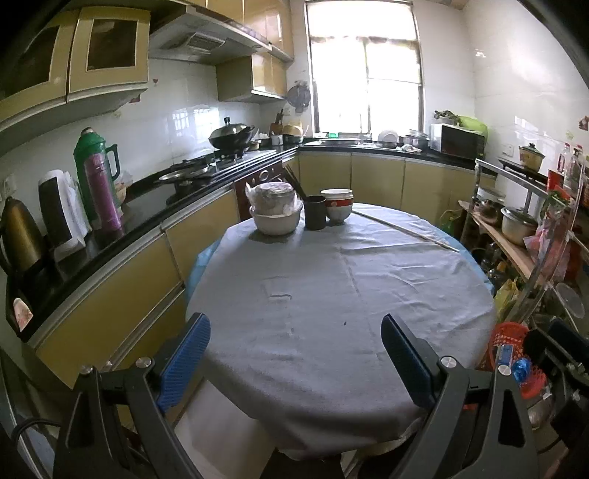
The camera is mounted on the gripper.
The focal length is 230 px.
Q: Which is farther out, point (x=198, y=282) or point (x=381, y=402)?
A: Between point (x=381, y=402) and point (x=198, y=282), the one that lies farther from the camera is point (x=198, y=282).
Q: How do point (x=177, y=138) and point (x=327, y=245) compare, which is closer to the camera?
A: Looking at point (x=177, y=138) and point (x=327, y=245), the camera sits closer to point (x=327, y=245).
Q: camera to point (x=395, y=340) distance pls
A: The estimated depth of point (x=395, y=340) from the camera is 9.2 centimetres.
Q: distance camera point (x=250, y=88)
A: From the lens, point (x=250, y=88) is about 133.0 centimetres away.
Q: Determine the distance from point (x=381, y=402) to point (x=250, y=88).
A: As the crow flies, point (x=381, y=402) to point (x=250, y=88) is 185.1 centimetres.
